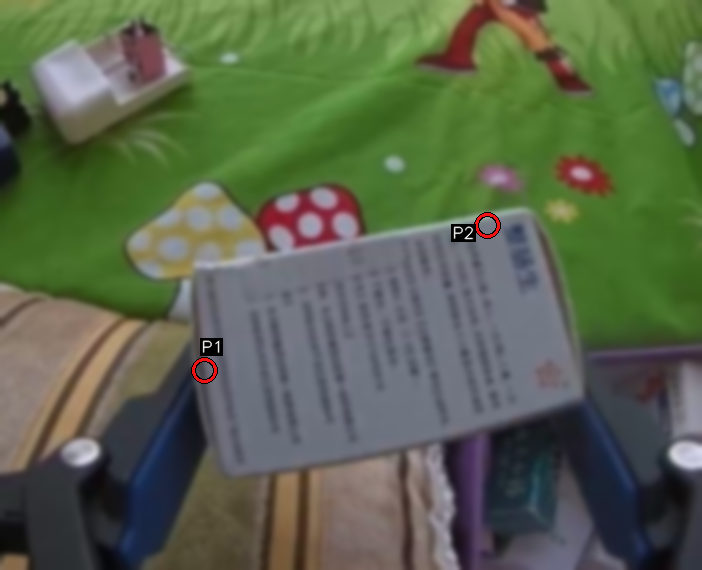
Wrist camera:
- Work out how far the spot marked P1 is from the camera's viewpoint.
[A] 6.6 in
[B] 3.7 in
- B
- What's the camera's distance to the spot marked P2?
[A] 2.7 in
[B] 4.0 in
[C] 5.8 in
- B
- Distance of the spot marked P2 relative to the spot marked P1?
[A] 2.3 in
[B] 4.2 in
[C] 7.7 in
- A
